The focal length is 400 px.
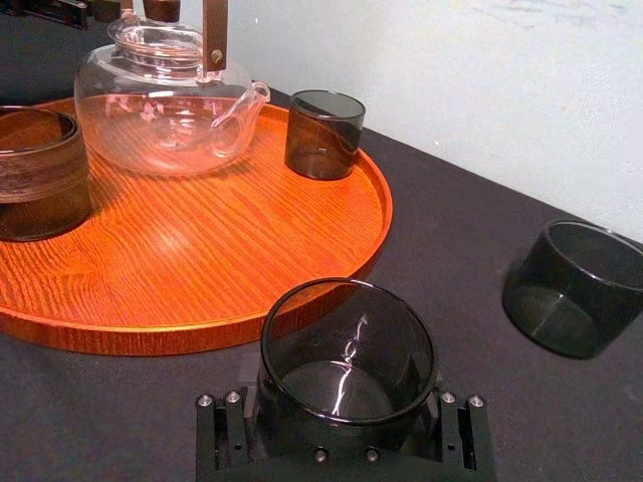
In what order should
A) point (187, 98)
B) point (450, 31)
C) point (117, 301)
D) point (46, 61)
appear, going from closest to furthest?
point (117, 301) → point (187, 98) → point (450, 31) → point (46, 61)

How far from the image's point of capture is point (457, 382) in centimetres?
21.1

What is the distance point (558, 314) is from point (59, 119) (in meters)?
0.327

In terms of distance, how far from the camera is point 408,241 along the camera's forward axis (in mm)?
309

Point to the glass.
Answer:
(347, 350)

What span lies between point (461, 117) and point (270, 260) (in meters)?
0.292

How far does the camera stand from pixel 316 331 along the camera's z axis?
188 millimetres

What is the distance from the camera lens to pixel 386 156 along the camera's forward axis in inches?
17.04

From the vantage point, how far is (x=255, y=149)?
0.385 meters

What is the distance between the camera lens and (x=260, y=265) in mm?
254

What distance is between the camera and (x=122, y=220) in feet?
0.880

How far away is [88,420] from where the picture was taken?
16.6cm

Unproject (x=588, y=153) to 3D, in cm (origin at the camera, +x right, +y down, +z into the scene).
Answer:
(25.0, -8.9, 37.1)

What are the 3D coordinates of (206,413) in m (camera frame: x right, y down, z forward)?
(-0.044, 0.062, 0.146)

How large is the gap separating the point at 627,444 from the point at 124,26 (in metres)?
0.410

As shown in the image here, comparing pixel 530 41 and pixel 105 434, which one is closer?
pixel 105 434

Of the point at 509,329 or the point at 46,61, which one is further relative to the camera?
the point at 46,61

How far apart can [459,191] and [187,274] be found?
275 mm
